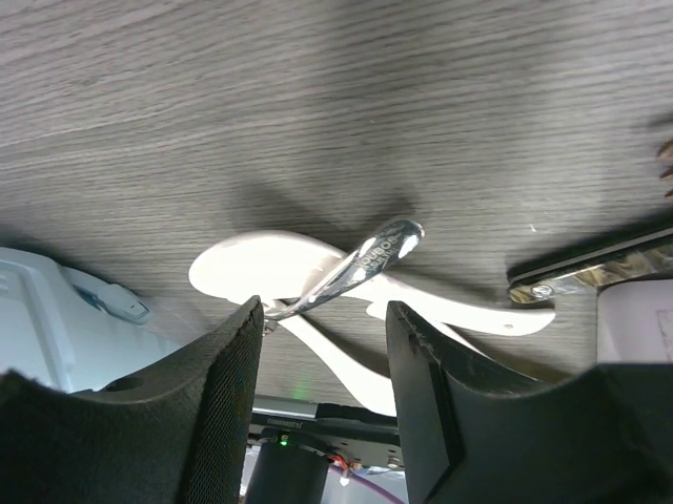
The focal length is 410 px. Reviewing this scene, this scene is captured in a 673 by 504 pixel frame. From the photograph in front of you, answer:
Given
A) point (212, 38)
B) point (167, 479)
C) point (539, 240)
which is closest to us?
point (167, 479)

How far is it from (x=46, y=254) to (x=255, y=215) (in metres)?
0.144

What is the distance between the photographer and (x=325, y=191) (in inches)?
5.43

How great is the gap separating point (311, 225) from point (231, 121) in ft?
0.153

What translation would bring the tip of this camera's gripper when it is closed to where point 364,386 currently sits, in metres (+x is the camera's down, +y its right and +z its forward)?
(0.053, 0.018, 0.070)

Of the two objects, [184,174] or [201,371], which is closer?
[201,371]

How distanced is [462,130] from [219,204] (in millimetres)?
92

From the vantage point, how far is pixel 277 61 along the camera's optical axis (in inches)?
4.19

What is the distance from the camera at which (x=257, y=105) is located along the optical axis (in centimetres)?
11.8

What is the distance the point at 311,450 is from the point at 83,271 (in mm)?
227

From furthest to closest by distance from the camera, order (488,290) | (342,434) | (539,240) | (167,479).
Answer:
(342,434) → (488,290) → (539,240) → (167,479)

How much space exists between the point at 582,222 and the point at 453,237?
3.8 centimetres

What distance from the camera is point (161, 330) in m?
0.266

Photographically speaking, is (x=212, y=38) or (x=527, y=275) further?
(x=527, y=275)

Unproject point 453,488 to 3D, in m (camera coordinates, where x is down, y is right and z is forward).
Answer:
(0.042, 0.021, 0.074)

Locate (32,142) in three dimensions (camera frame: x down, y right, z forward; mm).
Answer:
(-42, -115, 154)

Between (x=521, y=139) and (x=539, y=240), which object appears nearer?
(x=521, y=139)

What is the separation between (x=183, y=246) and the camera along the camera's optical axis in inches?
7.26

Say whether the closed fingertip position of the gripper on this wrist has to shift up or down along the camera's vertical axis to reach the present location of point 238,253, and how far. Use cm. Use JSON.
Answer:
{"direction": "up", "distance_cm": 1.8}

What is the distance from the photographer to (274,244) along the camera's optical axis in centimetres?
14.3

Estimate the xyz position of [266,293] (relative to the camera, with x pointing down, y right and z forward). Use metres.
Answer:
(0.016, -0.029, 0.169)

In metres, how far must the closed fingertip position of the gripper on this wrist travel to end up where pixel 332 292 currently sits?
0.011

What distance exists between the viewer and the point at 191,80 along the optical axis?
0.384ft

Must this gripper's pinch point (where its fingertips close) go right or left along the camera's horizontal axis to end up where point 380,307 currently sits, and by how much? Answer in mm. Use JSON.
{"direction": "right", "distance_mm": 22}

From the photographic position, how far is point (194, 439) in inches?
2.68

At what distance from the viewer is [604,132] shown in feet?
0.329

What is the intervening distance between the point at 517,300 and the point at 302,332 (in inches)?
4.13
